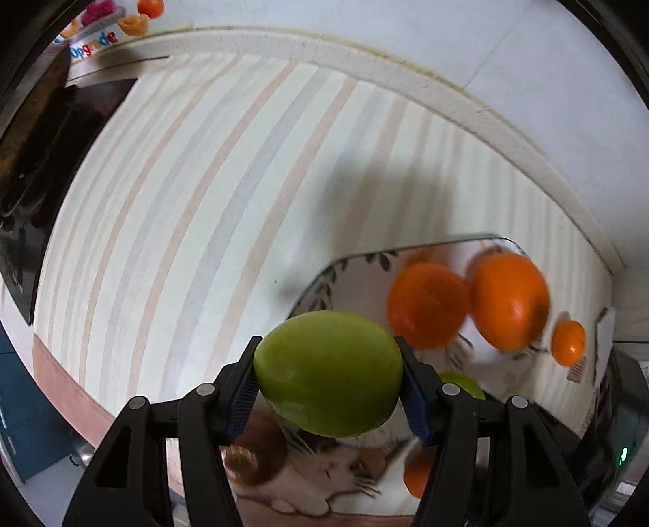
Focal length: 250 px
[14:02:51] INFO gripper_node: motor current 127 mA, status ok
The spot at pixel (329, 371) — depth? (in metres)

0.078

what's the real distance the cat-picture mat at pixel (345, 478) to the spot at pixel (357, 280)
(in metres)

0.195

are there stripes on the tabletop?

yes, the tabletop has stripes running across it.

Not the pixel distance, the real one: how far is the spot at pixel (201, 124) from the spot at pixel (329, 371)? (in metres)

0.267

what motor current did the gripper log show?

127 mA

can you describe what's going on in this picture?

a black gripper is holding a smooth piece of fruit above a striped round table. more fruit sits behind it on a decorated surface with a cat picture, and there's a pale tiled floor around the table.

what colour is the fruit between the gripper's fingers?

it's green.

